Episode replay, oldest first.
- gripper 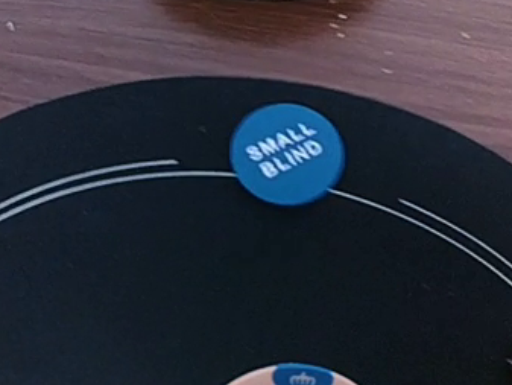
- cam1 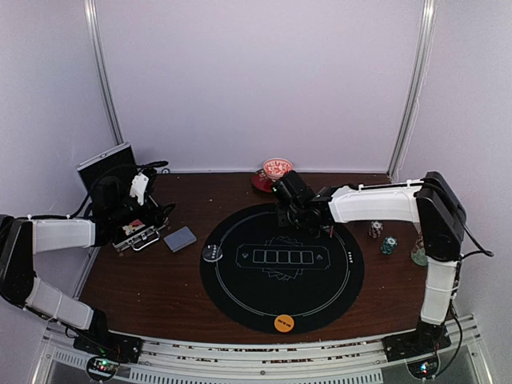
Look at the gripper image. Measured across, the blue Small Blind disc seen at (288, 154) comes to 5 centimetres.
